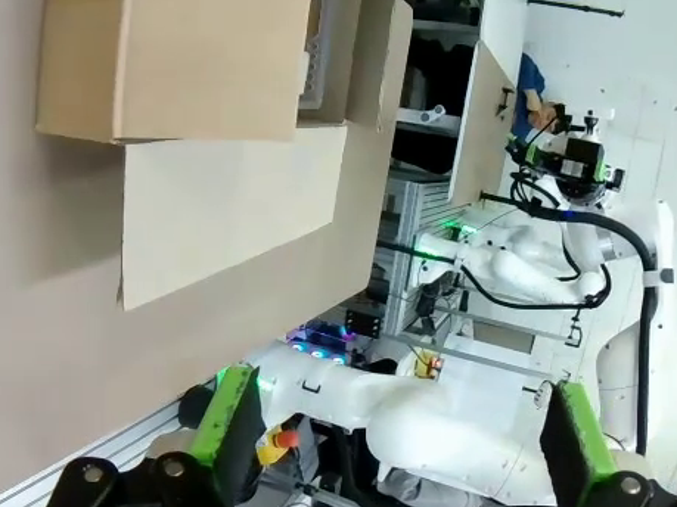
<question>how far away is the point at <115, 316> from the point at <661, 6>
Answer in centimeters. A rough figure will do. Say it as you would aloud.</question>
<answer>three hundred seventy-eight centimetres</answer>
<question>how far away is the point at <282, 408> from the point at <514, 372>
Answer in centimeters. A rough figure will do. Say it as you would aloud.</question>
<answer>one hundred forty-nine centimetres</answer>
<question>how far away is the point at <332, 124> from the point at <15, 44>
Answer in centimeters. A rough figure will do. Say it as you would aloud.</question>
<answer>thirty-six centimetres</answer>
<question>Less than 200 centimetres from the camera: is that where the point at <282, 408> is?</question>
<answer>yes</answer>
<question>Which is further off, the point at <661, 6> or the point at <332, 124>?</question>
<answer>the point at <661, 6></answer>
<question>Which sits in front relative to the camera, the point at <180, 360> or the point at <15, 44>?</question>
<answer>the point at <15, 44></answer>
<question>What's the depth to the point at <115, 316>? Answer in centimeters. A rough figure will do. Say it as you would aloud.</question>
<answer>fifty centimetres</answer>
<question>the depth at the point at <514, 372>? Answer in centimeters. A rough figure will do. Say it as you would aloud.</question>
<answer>two hundred seventeen centimetres</answer>
